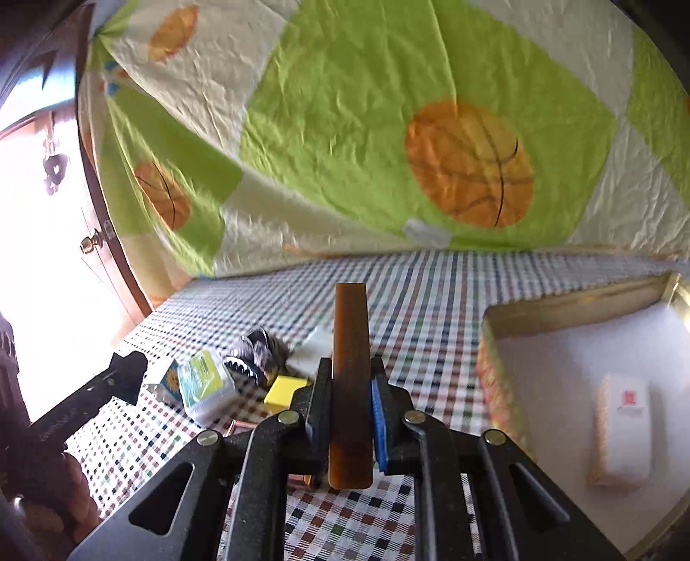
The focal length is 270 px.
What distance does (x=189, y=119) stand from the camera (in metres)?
0.298

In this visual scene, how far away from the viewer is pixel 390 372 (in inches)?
8.36

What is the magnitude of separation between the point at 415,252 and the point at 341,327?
0.284 meters

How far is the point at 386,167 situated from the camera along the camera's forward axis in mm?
286

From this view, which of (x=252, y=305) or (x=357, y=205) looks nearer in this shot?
(x=357, y=205)

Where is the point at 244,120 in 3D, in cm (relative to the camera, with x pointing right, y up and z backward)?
(-14.2, 24.4, -28.6)

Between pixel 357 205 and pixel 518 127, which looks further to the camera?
pixel 357 205

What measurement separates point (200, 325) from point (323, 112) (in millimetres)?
339

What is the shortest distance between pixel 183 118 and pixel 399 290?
1.460 feet

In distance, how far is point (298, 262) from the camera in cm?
43.4

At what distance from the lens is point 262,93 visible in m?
0.258

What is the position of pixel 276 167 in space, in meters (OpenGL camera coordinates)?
(-0.100, 0.181, -0.328)

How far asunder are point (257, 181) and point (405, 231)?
0.234 m

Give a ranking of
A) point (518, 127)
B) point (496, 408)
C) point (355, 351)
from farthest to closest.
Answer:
point (518, 127)
point (496, 408)
point (355, 351)

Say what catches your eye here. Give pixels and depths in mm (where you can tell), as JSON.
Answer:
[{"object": "clear case", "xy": [205, 386]}, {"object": "checked cloth", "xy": [431, 302], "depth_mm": 279}]

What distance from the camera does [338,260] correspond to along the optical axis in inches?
16.37

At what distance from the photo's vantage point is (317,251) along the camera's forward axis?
1.360 ft

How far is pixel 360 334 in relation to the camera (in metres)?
0.120
